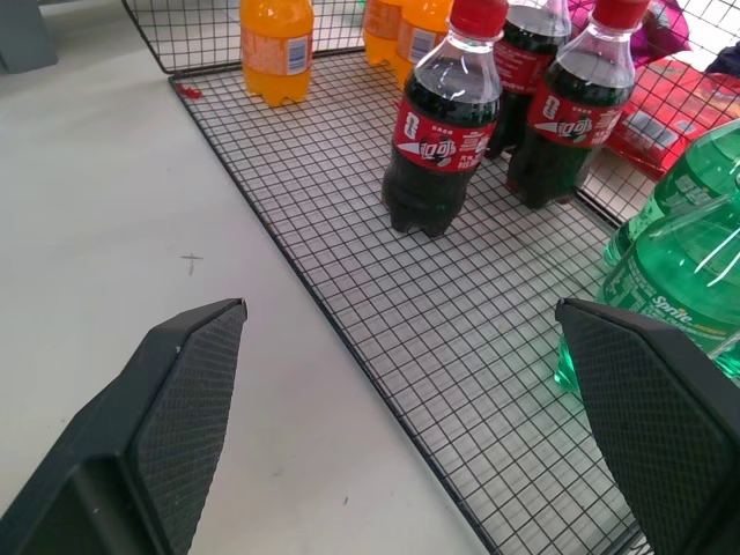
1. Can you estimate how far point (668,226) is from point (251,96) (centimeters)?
It comes to 36.4 centimeters.
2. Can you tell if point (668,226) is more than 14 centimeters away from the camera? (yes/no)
yes
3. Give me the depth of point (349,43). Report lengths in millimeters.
528 millimeters.
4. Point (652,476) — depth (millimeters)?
I'd say 70 millimeters.
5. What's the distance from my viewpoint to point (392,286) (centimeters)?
31.1 centimeters from the camera.
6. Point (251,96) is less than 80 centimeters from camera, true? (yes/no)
yes
